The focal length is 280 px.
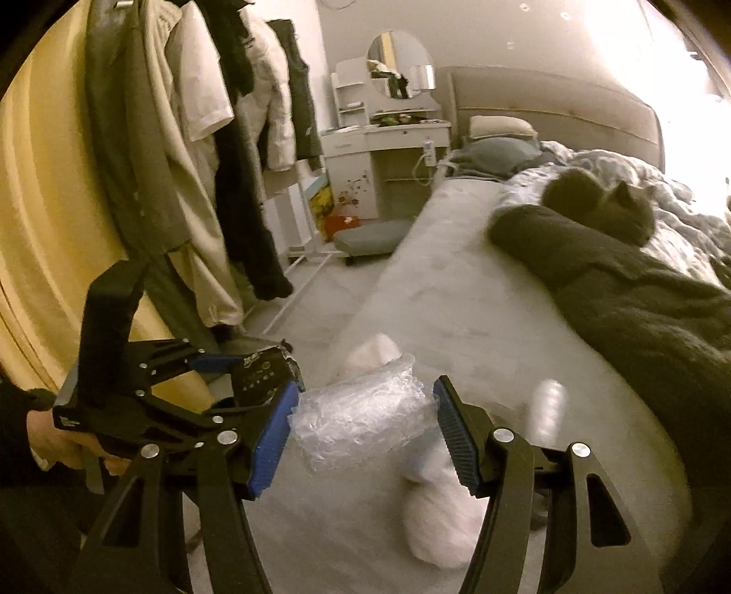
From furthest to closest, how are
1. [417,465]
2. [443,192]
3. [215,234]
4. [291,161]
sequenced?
[291,161]
[443,192]
[215,234]
[417,465]

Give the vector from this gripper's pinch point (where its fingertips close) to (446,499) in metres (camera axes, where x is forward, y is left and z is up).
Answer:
(0.009, -0.049, -0.082)

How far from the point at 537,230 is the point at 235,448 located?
0.424 metres

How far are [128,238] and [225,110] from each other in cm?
40.7

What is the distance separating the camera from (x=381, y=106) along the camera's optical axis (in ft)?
4.876

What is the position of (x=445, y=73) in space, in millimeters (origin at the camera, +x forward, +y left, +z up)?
(1176, -476, 1386)

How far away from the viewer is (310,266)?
4.817 ft

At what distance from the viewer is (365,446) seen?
10.2 cm

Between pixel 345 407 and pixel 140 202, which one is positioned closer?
pixel 345 407

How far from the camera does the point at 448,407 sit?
0.099 metres

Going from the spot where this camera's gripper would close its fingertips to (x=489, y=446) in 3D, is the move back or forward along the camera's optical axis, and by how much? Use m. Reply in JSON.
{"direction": "back", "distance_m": 0.059}

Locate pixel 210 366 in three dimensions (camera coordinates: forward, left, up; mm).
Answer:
(221, 138, -53)

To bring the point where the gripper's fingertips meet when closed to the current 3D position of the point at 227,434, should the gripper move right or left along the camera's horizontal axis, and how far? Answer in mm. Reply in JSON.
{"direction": "left", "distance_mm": 45}

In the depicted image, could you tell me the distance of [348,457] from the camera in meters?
0.099

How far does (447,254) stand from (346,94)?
5.534ft

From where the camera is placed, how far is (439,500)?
139mm

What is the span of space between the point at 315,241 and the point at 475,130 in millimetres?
1066

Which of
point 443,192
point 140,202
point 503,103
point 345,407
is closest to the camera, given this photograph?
point 345,407

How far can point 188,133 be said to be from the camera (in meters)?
0.453

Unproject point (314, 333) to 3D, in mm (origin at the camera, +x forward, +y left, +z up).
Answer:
(1043, 191, -98)

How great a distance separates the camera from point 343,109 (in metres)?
1.537

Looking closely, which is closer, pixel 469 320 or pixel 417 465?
pixel 417 465

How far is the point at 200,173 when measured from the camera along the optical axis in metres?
0.523

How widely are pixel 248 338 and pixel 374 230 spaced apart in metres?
0.886

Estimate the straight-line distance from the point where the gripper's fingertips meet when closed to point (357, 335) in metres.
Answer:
0.227

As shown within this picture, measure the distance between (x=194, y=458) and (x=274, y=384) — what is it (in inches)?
5.43
